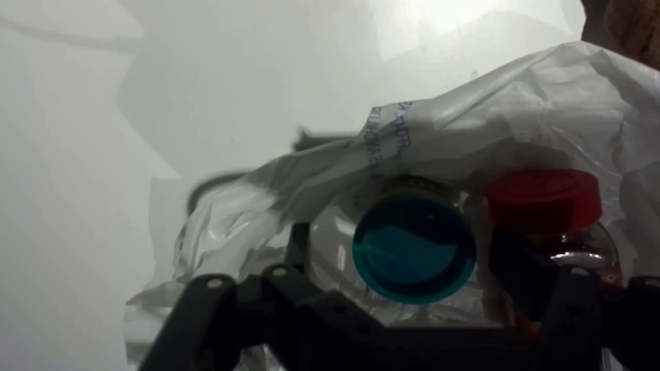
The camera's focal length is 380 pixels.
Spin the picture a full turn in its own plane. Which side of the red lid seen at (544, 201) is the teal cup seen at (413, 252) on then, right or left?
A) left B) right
A) left

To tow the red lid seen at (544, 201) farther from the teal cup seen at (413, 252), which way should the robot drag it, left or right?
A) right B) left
A) right

